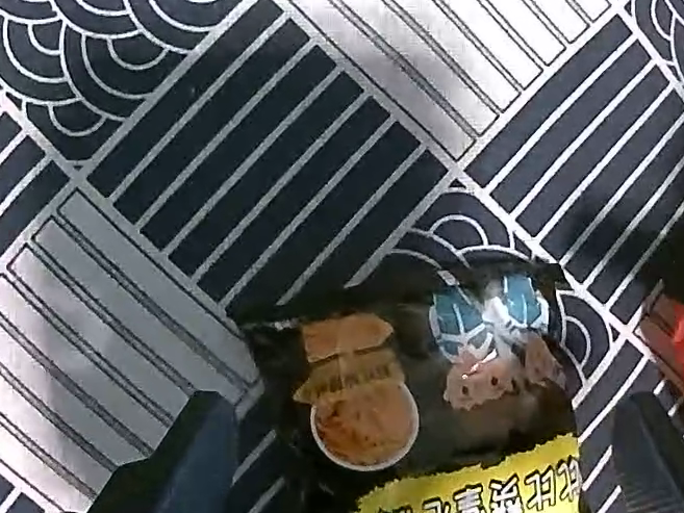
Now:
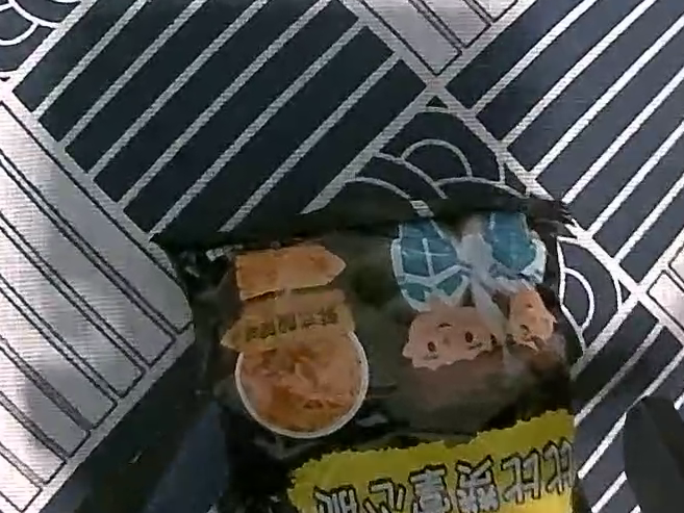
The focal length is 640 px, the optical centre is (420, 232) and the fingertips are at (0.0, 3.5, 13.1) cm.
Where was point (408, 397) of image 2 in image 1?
[450, 432]
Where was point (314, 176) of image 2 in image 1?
[358, 251]
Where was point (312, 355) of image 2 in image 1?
[373, 403]
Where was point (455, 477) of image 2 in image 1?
[489, 493]
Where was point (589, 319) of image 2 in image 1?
[587, 357]
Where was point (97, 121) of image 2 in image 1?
[168, 206]
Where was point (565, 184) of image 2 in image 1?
[563, 247]
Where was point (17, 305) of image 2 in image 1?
[102, 368]
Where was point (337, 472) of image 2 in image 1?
[397, 496]
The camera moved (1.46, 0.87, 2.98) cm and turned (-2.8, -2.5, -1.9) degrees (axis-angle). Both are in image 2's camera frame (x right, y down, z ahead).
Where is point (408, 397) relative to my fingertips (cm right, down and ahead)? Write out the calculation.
Match in image 1: (450, 432)
Lens distortion: small
With the camera's turn undone = (450, 432) rotated by (2.8, 2.5, 1.9) degrees = (471, 400)
Shift in x = 471 − 408 = 63 px
Pixels from centre = 471 − 420 = 51 px
Depth = (focal length × move right − pixels from centre × move ahead) / shift = (640 × 1.46 − 51 × 2.98) / 63 = (934.4 − 151.98) / 63 = 782.42 / 63 = 12.4 cm
Right of the camera = (x − centre x) × depth / focal length = (408 − 420) × 12.4 / 640 = -0.2 cm
Down from the camera = (y − centre y) × depth / focal length = (397 − 232) × 12.4 / 640 = 3.2 cm
From the fingertips = (right, down, depth) − fingertips = (-0.2, 3.2, 12.4) − (0.0, 3.5, 13.1) = (-0.2, -0.3, -0.7) cm
Between the fingers? yes
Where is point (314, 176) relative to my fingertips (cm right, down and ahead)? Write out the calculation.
Match in image 1: (358, 251)
Lens distortion: small
With the camera's turn undone = (358, 251) rotated by (2.8, 2.5, 1.9) degrees = (386, 218)
Shift in x = 386 − 314 = 72 px
Pixels from centre = 386 − 420 = -34 px
Depth = (focal length × move right − pixels from centre × move ahead) / shift = (640 × 1.46 − (-34) × 2.98) / 72 = (934.4 − (-101.32)) / 72 = 1035.72 / 72 = 14.4 cm
Right of the camera = (x − centre x) × depth / focal length = (314 − 420) × 14.4 / 640 = -2.4 cm
Down from the camera = (y − centre y) × depth / focal length = (176 − 232) × 14.4 / 640 = -1.3 cm
From the fingertips = (right, down, depth) − fingertips = (-2.4, -1.3, 14.4) − (0.0, 3.5, 13.1) = (-2.4, -4.8, 1.3) cm
Between the fingers? no
